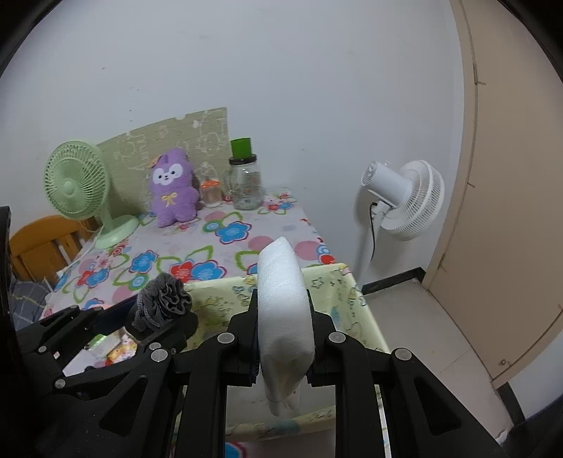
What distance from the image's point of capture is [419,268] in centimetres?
118.1

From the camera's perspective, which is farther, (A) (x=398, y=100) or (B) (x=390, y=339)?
(B) (x=390, y=339)

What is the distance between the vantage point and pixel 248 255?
0.413m

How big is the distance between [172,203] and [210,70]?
404 mm

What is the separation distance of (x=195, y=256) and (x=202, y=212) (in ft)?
0.684

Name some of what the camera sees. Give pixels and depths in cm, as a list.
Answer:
- pale-yellow printed fabric bin [338,288]: 23.4 cm

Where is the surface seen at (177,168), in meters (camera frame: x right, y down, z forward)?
(-0.282, -0.202, 0.531)

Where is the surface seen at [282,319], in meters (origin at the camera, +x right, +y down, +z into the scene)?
(0.001, 0.029, 0.076)

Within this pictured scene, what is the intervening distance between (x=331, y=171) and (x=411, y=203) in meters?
0.296

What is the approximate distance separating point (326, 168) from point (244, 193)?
325mm

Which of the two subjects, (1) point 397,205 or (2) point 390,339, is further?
(2) point 390,339

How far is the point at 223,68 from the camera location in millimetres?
463

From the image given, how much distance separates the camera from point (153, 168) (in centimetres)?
52.6

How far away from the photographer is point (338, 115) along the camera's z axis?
1.990 ft

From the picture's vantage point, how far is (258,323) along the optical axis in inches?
3.27

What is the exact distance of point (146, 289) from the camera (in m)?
0.127

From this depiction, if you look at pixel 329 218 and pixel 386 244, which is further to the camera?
pixel 386 244

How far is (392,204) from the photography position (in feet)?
2.073
